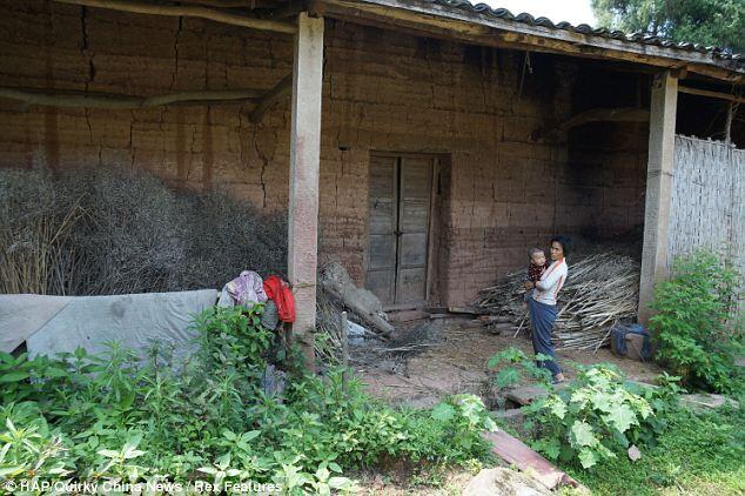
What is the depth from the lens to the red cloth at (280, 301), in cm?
469.5
